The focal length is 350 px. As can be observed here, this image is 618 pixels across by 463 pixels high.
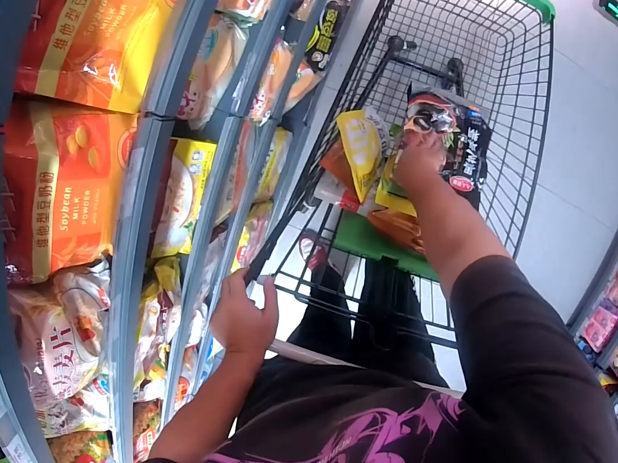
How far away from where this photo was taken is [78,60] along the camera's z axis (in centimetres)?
27.0

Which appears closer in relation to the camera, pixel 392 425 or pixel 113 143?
pixel 392 425

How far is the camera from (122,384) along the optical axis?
587 mm

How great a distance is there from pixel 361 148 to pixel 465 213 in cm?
41.1

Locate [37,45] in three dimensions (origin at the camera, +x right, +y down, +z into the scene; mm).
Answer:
(-267, -175, 224)

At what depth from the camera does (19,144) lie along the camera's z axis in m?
0.25

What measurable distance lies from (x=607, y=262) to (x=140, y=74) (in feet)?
6.37

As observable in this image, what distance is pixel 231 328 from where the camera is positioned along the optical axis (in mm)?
548

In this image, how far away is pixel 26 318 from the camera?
298mm

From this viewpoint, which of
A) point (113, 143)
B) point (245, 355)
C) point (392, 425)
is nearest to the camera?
point (392, 425)

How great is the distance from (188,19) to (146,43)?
0.07m

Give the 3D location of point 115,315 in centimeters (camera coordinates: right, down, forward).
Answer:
(-32.0, 14.5, 50.2)

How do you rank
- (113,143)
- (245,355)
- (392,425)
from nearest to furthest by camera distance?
(392,425)
(113,143)
(245,355)

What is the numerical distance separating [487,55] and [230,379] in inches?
38.52

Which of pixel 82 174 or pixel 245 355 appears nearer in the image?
pixel 82 174

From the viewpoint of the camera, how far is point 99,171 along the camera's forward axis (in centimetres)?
32.9

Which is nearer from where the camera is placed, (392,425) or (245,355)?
(392,425)

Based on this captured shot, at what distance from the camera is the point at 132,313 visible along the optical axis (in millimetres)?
533

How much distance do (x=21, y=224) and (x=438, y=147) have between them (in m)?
0.81

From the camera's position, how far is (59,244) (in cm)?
32.1

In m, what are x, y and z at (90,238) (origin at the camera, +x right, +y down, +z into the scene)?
(-0.258, 0.012, 0.355)

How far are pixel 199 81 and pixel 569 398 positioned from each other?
704mm

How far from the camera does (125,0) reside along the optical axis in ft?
0.85
